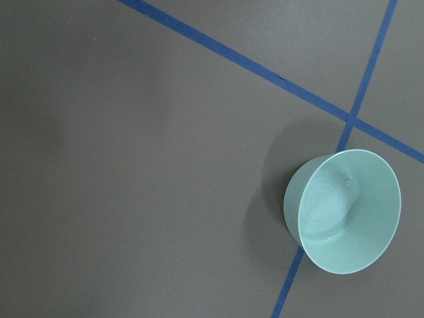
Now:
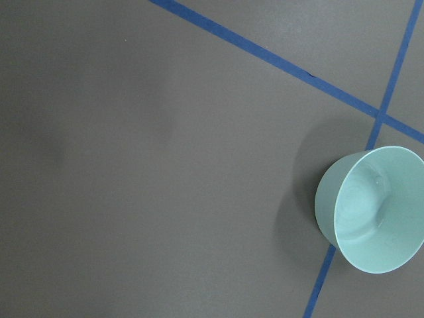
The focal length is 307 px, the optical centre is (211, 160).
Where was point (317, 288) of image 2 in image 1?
[286, 288]
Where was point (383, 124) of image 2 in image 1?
[353, 127]
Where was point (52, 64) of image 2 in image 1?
[19, 62]
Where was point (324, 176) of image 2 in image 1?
[293, 178]
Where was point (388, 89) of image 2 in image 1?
[359, 93]
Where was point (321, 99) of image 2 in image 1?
[292, 102]
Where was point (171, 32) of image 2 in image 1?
[141, 33]
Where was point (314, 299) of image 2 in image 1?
[282, 299]
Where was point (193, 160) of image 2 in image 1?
[161, 159]
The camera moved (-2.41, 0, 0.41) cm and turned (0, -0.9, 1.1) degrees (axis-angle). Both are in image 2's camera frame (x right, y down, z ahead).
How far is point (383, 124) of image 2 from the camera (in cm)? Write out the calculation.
Match in image 1: (353, 127)
Lens distortion: small
Without the rotation = (353, 127) rotated by (0, 0.9, -1.1) degrees = (358, 124)
Shift in x = 358 - 383 = -25 px
Pixels from centre = 358 - 211 = 147 px
Depth = (focal length * move right - pixels from centre * move ahead) / shift = (307 * (-2.41) - 147 * 0.41) / (-25) = (-739.87 - 60.27) / (-25) = -800.14 / (-25) = 32.0 cm
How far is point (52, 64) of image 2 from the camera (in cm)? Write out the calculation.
Match in image 1: (19, 62)
Lens distortion: small
Without the rotation = (19, 62) rotated by (0, 0.9, -1.1) degrees = (24, 67)
Shift in x = 24 - 52 = -28 px
Pixels from centre = 24 - 211 = -187 px
Depth = (focal length * move right - pixels from centre * move ahead) / shift = (307 * (-2.41) - (-187) * 0.41) / (-28) = (-739.87 - (-76.67)) / (-28) = -663.2 / (-28) = 23.7 cm
